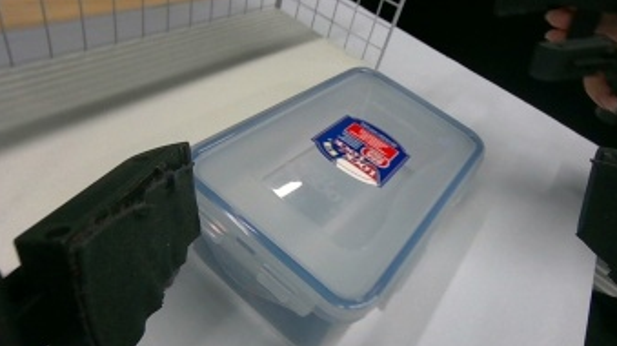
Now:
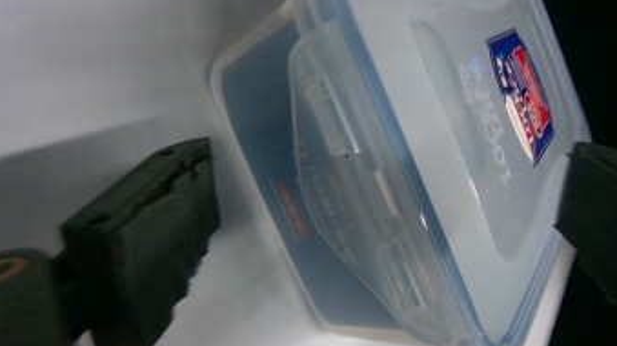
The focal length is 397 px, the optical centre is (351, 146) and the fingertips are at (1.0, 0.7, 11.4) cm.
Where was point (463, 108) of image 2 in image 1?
[302, 192]
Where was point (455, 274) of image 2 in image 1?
[298, 268]
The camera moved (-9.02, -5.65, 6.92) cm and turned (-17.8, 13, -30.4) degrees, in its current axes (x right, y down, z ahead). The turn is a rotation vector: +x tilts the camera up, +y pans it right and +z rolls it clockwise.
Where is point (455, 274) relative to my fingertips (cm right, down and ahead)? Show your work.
In image 1: (298, 268)
Lens distortion: small
Without the rotation = (298, 268) rotated by (17.8, -13, 30.4) degrees = (183, 81)
Disparity in x = 183 - 455 = -272 px
Pixels from centre = 183 - 351 = -168 px
Depth = (focal length * move right - pixels from centre * move ahead) / disparity = (397 * (-9.02) - (-168) * 6.92) / (-272) = (-3580.94 - (-1162.56)) / (-272) = -2418.38 / (-272) = 8.9 cm
Right of the camera = (x - centre x) * depth / focal length = (455 - 351) * 8.9 / 397 = 2.3 cm
Down from the camera = (y - centre y) * depth / focal length = (274 - 146) * 8.9 / 397 = 2.9 cm
Offset = (right, down, depth) - fingertips = (2.3, 2.9, 8.9) - (1.0, 0.7, 11.4) = (1.3, 2.2, -2.5) cm
Between the fingers? maybe
